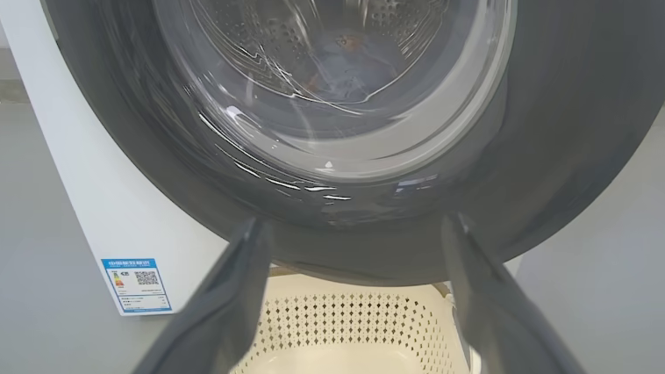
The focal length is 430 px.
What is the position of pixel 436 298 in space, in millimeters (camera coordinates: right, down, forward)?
(127, 135, 519)

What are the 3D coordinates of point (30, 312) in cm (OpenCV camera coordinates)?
(-43.0, 17.8, 65.1)

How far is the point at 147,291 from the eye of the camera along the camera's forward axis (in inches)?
23.49

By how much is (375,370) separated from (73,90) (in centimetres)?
48.0

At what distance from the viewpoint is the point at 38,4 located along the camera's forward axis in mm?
373

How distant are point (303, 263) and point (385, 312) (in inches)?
8.42

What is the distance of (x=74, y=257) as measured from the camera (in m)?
0.72

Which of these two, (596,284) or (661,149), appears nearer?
(596,284)

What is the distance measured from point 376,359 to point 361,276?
247 millimetres

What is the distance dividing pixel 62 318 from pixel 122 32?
0.46 m

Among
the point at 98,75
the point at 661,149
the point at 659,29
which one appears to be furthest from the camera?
the point at 661,149

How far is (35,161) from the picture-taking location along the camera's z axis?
897 mm

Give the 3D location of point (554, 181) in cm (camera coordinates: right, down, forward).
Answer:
(15.7, -0.3, 29.0)

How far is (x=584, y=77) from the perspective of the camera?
9.63 inches

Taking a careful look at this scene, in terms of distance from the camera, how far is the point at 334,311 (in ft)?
1.89

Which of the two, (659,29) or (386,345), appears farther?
(386,345)

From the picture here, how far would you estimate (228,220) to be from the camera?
1.451ft

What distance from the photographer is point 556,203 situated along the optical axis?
0.986ft

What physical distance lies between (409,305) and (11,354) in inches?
20.65

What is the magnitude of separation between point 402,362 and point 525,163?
385 mm

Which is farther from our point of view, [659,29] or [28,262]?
[28,262]

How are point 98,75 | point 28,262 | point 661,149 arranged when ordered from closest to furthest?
1. point 98,75
2. point 28,262
3. point 661,149

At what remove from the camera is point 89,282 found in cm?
68.7
